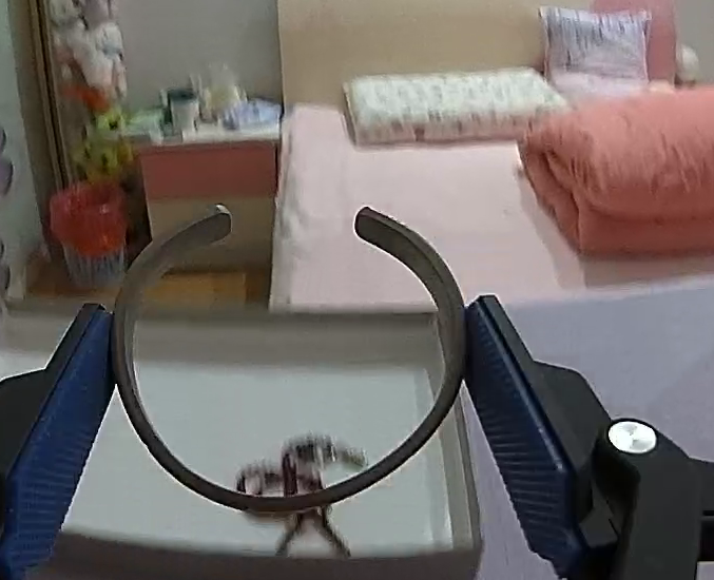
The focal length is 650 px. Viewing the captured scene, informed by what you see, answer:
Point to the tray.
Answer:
(462,474)

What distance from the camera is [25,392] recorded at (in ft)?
0.288

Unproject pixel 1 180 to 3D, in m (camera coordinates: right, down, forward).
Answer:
(-1.095, -0.299, 1.784)

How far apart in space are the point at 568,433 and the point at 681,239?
4.018 ft

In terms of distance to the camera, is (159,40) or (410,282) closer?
(410,282)

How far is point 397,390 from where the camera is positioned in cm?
40.7

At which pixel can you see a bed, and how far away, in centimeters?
(433, 208), 141.5 centimeters

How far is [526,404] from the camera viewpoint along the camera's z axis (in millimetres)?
91

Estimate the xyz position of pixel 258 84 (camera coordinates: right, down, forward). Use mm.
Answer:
(-338, -706, 2159)

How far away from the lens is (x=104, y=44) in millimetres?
1895

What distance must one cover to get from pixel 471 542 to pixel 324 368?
0.630ft

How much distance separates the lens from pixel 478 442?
362mm

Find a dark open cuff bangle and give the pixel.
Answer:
(293, 368)

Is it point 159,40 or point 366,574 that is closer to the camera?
point 366,574

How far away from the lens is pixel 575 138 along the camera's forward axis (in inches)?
48.69

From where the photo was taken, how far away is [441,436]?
366 mm

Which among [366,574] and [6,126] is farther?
[6,126]

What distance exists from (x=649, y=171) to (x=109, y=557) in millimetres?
1093

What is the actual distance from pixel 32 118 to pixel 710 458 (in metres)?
2.232

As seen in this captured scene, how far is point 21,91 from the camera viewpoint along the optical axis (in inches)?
74.61
